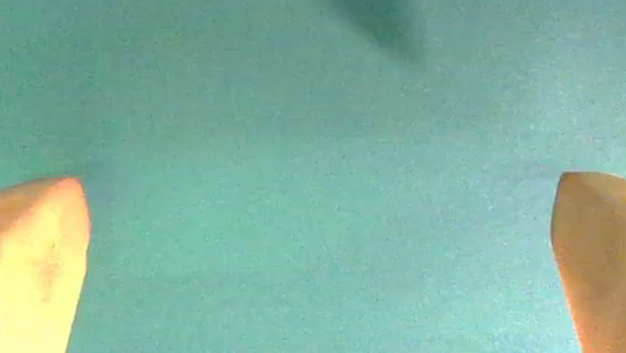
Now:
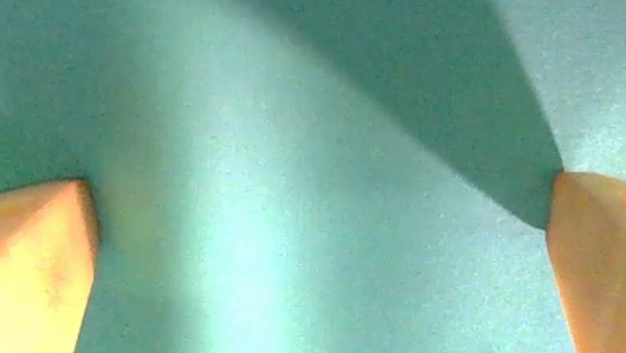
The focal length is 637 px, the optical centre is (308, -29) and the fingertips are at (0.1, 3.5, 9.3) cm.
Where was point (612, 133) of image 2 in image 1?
[592, 130]
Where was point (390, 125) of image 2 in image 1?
[391, 119]
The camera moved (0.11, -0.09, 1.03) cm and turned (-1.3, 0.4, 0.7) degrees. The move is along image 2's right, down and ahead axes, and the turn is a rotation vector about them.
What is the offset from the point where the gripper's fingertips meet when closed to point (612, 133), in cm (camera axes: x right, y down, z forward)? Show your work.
In image 1: (592, 130)
Lens distortion: small
Corrected for the turn = (592, 130) rotated by (1.3, -0.4, -0.7) degrees = (587, 111)
Parallax in x = 587 - 612 = -25 px
Pixels from centre = 587 - 308 = 279 px
Depth = (focal length * move right - pixels from centre * move ahead) / parallax = (637 * 0.11 - 279 * 1.03) / (-25) = (70.07 - 287.37) / (-25) = -217.3 / (-25) = 8.7 cm
Right of the camera = (x - centre x) * depth / focal length = (612 - 308) * 8.7 / 637 = 4.2 cm
Down from the camera = (y - centre y) * depth / focal length = (133 - (-29)) * 8.7 / 637 = 2.2 cm
From the fingertips = (right, down, depth) - fingertips = (4.2, 2.2, 8.7) - (0.1, 3.5, 9.3) = (4.1, -1.3, -0.6) cm
Between the fingers? maybe
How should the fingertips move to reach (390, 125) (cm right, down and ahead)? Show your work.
In image 1: (391, 119)
Lens distortion: small
Corrected for the turn = (391, 119) rotated by (1.3, -0.4, -0.7) degrees = (388, 103)
Parallax in y = 103 - 125 = -22 px
Pixels from centre = 103 - (-29) = 132 px
Depth = (focal length * move down - pixels from centre * move ahead) / parallax = (637 * (-0.09) - 132 * 1.03) / (-22) = (-57.33 - 135.96) / (-22) = -193.29 / (-22) = 8.8 cm
Right of the camera = (x - centre x) * depth / focal length = (390 - 308) * 8.8 / 637 = 1.1 cm
Down from the camera = (y - centre y) * depth / focal length = (125 - (-29)) * 8.8 / 637 = 2.1 cm
From the fingertips = (right, down, depth) - fingertips = (1.1, 2.1, 8.8) - (0.1, 3.5, 9.3) = (1.0, -1.4, -0.5) cm
Between the fingers? maybe
